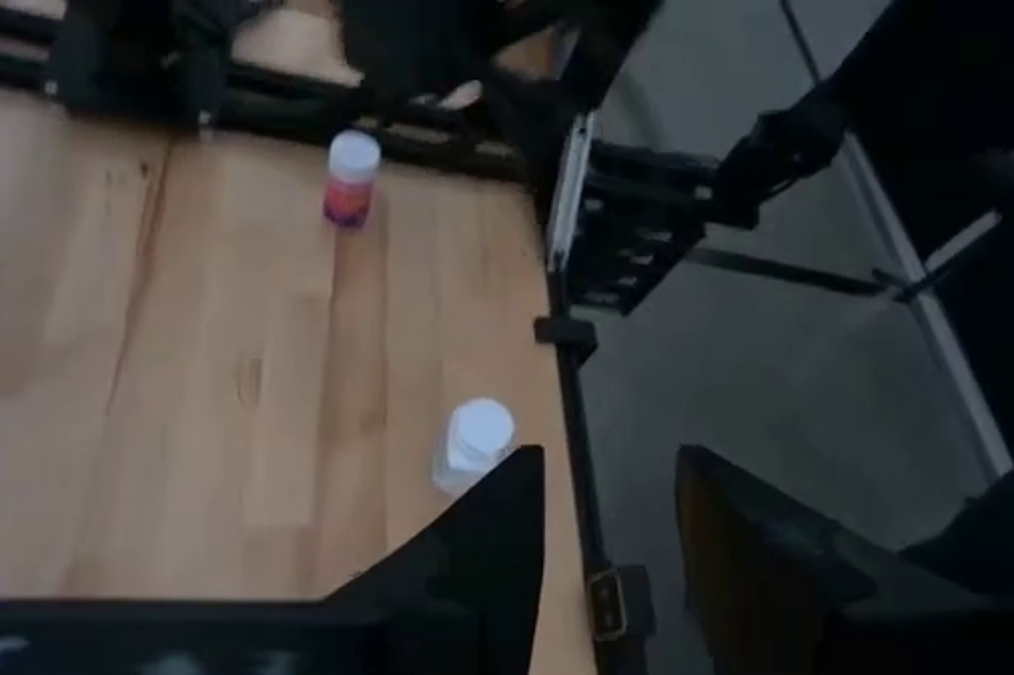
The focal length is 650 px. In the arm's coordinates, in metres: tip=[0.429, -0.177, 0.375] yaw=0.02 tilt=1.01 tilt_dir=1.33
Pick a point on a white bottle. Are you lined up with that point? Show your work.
White bottle: at (475, 443)
Spot straight below the gripper: below the picture
Gap right in the picture ~ 0.044 m
Gap up in the picture ~ 0.158 m
Picture right, in the arm's axes = (cos(yaw), sin(yaw)) = (cos(0.02), sin(0.02)) = (1.000, 0.020)
Picture up, in the arm's axes = (-sin(yaw), cos(yaw)) = (-0.020, 1.000)
Move = gap right * picture right + gap up * picture up = 0.044 * (1.000, 0.020) + 0.158 * (-0.020, 1.000) = (0.041, 0.159) m
Target = tip + move = (0.429, -0.177) + (0.041, 0.159) = (0.470, -0.018) m
Length of the move = sqrt(0.041**2 + 0.159**2) = 0.164 m
Lined up (within 0.02 m)? 0.164 >= 0.02, so no
